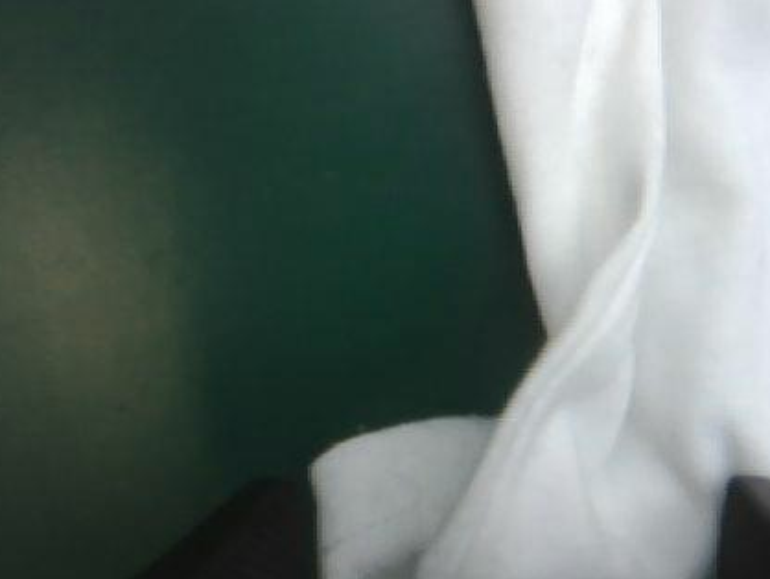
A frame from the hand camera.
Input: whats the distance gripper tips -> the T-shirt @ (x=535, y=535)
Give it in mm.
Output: 5
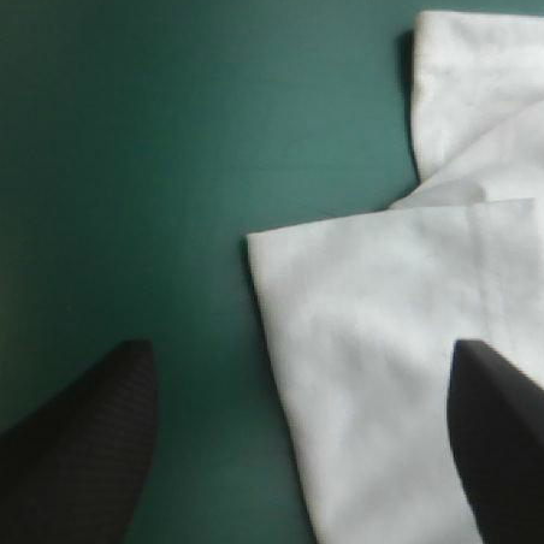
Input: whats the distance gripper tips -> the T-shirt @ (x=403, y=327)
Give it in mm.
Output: 89
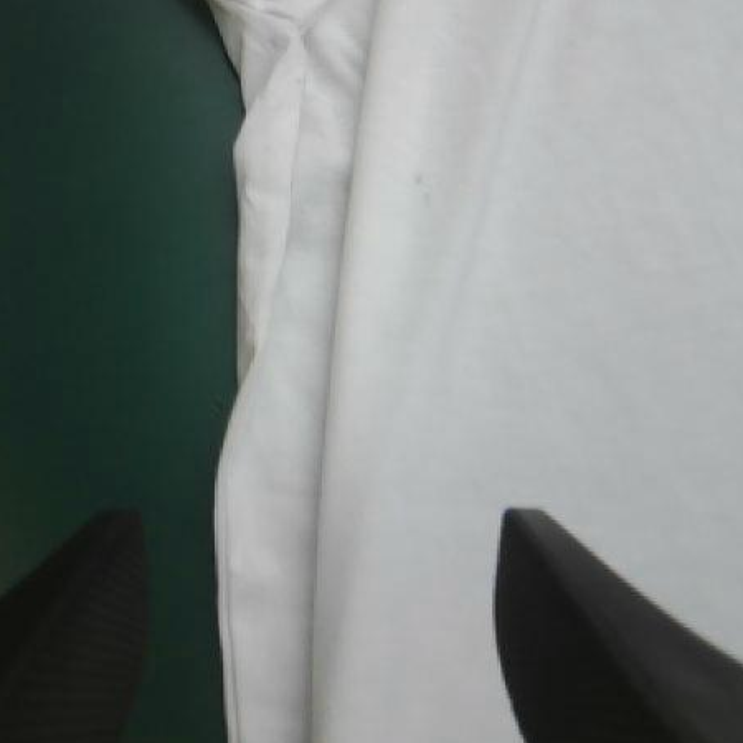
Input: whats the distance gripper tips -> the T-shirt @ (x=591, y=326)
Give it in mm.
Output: 187
